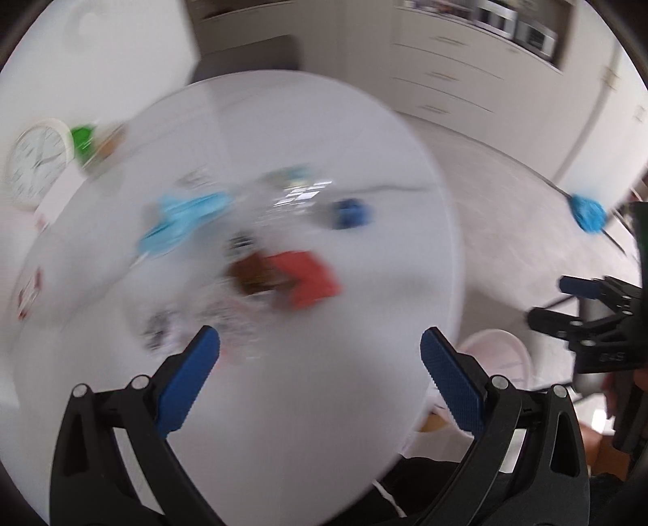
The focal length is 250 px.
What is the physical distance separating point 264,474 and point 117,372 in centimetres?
23.9

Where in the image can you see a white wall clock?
[36, 160]

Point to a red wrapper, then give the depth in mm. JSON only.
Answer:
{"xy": [307, 278], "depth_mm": 255}

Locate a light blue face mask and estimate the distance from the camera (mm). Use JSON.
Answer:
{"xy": [182, 220], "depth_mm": 295}

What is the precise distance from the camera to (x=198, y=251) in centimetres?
31.4

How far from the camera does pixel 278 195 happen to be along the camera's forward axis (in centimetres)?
34.9

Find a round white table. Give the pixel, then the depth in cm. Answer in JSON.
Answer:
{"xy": [324, 404], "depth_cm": 22.3}

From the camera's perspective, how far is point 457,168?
1393 mm

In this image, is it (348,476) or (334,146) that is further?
(334,146)

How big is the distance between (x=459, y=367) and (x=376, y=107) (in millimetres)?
550

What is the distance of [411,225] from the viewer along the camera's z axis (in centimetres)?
31.3

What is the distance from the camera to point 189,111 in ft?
1.756

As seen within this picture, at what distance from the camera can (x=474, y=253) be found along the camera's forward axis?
1.110 metres

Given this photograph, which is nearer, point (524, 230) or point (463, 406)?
point (463, 406)

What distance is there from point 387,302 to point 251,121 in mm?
453

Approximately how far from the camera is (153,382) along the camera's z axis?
2.57 inches

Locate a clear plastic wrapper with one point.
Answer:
[292, 198]

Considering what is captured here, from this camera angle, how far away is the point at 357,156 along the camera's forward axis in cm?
38.1

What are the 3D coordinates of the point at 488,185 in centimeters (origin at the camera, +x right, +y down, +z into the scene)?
(112.5, -51.7, 132.5)

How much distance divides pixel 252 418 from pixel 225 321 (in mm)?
107

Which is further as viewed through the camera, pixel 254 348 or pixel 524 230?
pixel 524 230

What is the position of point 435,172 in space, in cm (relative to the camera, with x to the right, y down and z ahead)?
(19.2, -15.0, 36.1)
